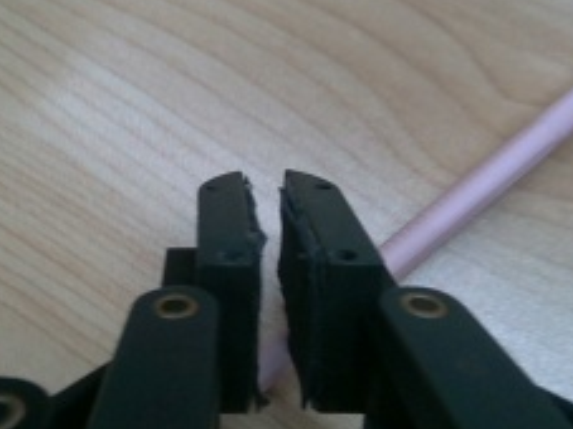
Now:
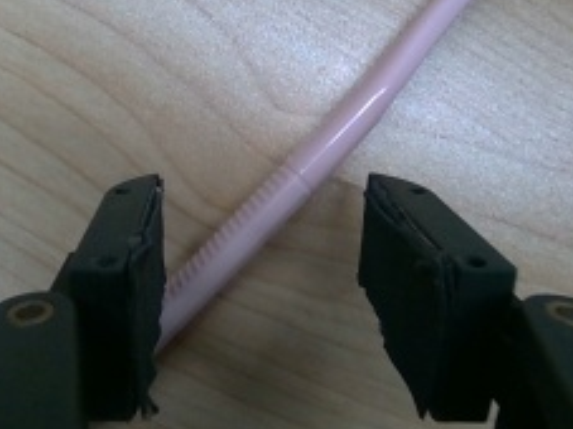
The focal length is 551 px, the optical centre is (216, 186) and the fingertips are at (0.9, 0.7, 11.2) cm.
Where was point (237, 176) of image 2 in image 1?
[468, 147]
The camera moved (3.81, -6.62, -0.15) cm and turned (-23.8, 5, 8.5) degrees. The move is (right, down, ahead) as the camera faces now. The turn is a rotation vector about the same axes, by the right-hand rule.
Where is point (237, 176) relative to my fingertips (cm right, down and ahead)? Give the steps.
In image 1: (468, 147)
Lens distortion: small
Without the rotation = (468, 147) rotated by (23.8, -5, -8.5) degrees = (415, -138)
Disparity in y = -138 − 176 = -314 px
Pixels from centre = -138 − 186 = -324 px
Depth = (focal length × move down − pixels from centre × move ahead) / disparity = (551 × (-6.62) − (-324) × (-0.15)) / (-314) = (-3647.62 − 48.6) / (-314) = -3696.22 / (-314) = 11.8 cm
Right of the camera = (x − centre x) × depth / focal length = (237 − 216) × 11.8 / 551 = 0.4 cm
Down from the camera = (y − centre y) × depth / focal length = (176 − 186) × 11.8 / 551 = -0.2 cm
From the fingertips = (right, down, depth) − fingertips = (0.4, -0.2, 11.8) − (0.9, 0.7, 11.2) = (-0.5, -0.9, 0.6) cm
Is that point where the fingertips would close? maybe
